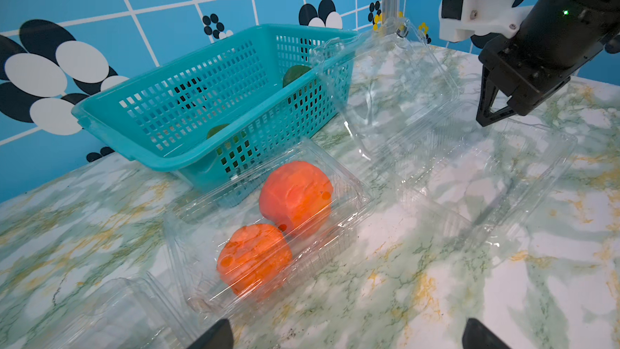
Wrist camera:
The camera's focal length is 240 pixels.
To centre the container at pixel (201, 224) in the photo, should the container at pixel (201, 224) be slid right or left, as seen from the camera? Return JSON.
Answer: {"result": "right"}
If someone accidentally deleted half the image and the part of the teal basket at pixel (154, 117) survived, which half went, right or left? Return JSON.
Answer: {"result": "right"}
